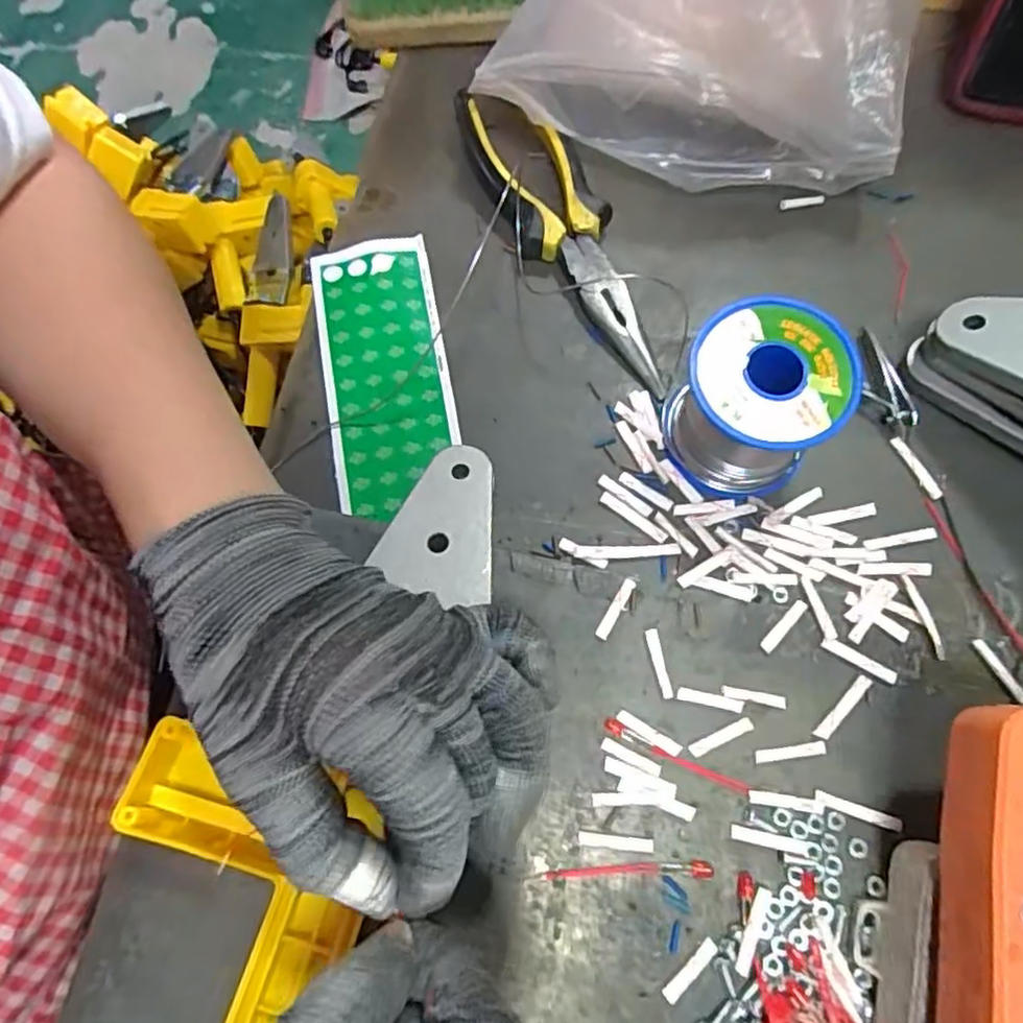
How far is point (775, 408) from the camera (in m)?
0.267
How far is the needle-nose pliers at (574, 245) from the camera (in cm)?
34.9
